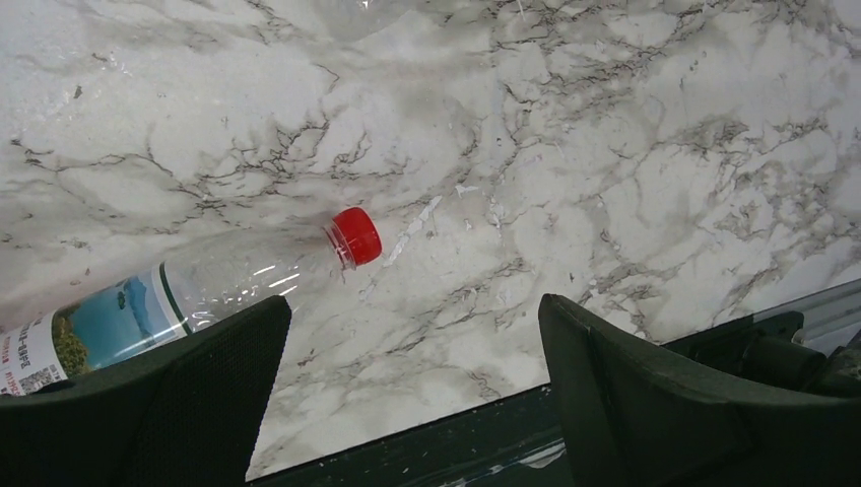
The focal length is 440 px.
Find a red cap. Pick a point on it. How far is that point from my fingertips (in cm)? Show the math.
Where the fingertips would meet: pixel (412, 304), depth ≈ 14.9 cm
Red cap: pixel (356, 230), depth ≈ 23.9 cm
Ahead = object depth - fingertip depth = 23.9 - 14.9 = 9.0 cm
Right of the fingertips ≈ -3.5 cm
Down from the fingertips ≈ -2.8 cm
Straight-line distance = √(ahead² + right² + down²) = √(9.0² + (-3.5)² + (-2.8)²) = 10.1 cm
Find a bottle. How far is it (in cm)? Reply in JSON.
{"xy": [246, 266], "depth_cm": 24.0}
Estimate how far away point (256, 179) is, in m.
0.252
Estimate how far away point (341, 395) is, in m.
0.302
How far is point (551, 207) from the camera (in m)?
0.347
